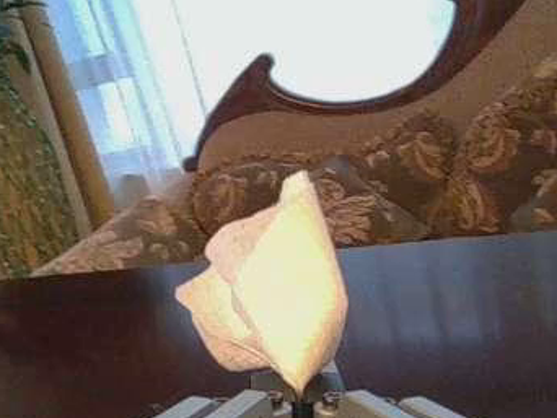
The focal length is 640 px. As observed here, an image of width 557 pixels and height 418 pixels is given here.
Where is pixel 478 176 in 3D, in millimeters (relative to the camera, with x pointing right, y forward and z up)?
(434, 1399, 71)

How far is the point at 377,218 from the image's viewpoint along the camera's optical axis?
4.526 ft

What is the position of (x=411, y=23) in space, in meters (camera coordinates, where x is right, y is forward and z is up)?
(0.451, 2.198, 0.631)

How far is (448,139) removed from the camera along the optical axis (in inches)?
59.38

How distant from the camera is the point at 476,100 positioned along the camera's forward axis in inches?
61.49

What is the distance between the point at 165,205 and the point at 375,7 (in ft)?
3.49

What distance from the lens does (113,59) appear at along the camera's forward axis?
8.673 ft

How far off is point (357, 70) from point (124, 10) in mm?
966

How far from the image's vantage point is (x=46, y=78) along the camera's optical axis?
2647 mm

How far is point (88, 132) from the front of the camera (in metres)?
2.71

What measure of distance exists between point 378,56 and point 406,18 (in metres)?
0.15

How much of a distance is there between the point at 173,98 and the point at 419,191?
139.3cm

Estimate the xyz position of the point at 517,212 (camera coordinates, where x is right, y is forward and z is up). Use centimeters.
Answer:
(48.0, 129.0, -0.7)

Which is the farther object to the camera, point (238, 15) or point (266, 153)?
point (238, 15)

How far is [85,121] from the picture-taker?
270.5 cm

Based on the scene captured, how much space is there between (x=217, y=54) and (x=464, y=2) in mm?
1118

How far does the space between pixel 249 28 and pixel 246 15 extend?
0.156ft

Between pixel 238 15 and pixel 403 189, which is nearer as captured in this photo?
pixel 403 189

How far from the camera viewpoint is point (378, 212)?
54.93 inches

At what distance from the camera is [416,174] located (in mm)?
1506

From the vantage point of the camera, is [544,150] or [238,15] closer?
[544,150]
